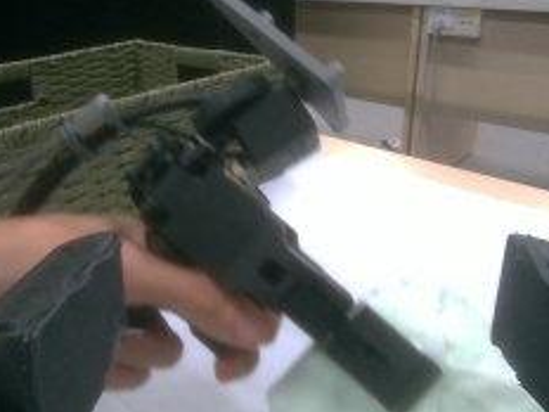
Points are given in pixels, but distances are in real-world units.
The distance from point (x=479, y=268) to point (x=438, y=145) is 1027 mm.
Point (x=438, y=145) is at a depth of 1366 mm.
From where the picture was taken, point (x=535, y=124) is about 1173 mm away.
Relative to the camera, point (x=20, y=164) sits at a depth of 361 mm.
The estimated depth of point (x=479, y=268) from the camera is 397 mm.
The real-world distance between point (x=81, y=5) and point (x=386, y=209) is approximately 633 mm.
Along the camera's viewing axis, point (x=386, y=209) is 488 mm out.
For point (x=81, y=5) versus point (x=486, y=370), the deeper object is point (x=81, y=5).
